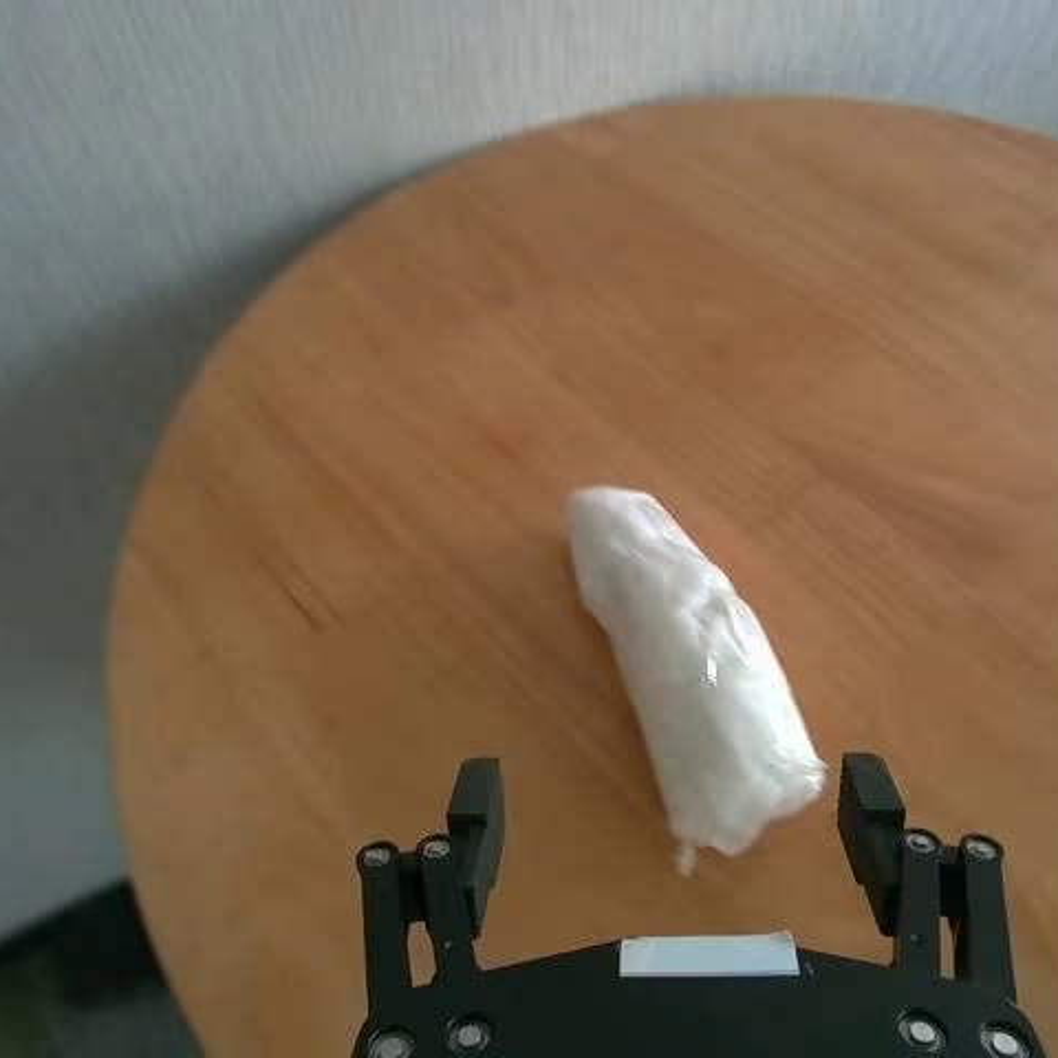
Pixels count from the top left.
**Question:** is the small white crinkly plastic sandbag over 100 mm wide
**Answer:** No

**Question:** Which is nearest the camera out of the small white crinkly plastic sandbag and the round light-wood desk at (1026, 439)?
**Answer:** The small white crinkly plastic sandbag sits closer.

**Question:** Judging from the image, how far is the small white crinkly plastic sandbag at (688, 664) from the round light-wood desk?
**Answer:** About 208 mm apart.

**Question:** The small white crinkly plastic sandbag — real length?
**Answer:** It comes to about 126 mm.

